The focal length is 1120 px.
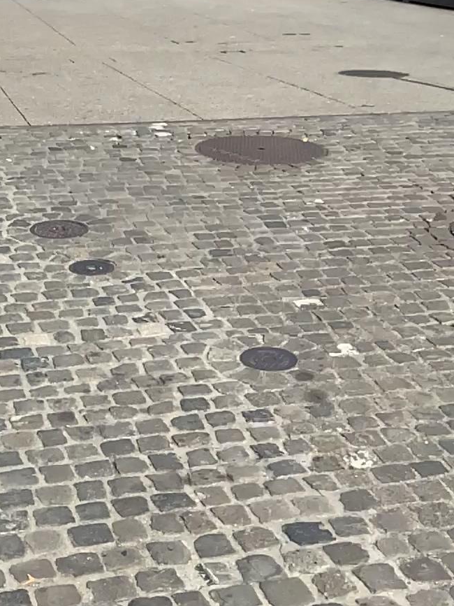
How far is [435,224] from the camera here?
4.99 meters

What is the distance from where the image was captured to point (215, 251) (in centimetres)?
455

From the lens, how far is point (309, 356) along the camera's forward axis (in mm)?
3636

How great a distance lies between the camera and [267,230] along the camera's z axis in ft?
15.8

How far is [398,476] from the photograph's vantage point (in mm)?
2940

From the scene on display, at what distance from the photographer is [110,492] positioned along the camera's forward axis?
2.80 meters

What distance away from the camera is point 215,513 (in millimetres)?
2728

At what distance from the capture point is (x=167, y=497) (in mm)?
2787
